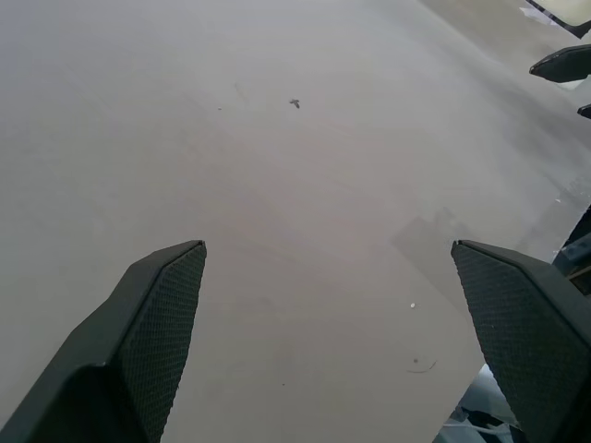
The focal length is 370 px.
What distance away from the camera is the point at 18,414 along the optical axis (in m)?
0.052

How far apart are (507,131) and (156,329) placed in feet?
1.061

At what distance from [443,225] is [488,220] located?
0.126ft

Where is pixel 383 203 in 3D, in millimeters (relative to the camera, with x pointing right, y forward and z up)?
(49, 204, 11)

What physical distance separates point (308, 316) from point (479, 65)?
0.343m

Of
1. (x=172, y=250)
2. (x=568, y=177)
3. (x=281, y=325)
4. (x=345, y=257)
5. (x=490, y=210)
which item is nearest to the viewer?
(x=172, y=250)

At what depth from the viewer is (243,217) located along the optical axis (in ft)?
0.551

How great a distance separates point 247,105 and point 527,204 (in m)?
0.200

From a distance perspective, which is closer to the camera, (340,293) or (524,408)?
(524,408)

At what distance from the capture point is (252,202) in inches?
6.86

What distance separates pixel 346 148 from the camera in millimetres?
219

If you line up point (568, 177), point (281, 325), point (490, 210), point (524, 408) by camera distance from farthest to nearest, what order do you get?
point (568, 177) → point (490, 210) → point (281, 325) → point (524, 408)

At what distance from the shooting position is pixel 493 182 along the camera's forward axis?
25.2cm

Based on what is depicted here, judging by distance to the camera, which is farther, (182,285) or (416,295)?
(416,295)

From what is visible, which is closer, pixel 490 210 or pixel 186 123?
pixel 186 123

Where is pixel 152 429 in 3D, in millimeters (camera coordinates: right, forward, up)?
(-26, 66, -38)

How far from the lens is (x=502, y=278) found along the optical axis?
77mm

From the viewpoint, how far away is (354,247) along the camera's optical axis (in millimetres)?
179

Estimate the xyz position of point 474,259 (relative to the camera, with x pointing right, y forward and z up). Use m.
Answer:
(0.045, 0.090, -0.009)

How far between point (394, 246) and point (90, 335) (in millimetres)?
154

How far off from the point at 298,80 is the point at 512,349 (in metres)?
0.212

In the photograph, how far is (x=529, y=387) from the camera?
68mm

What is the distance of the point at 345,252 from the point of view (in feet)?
0.579
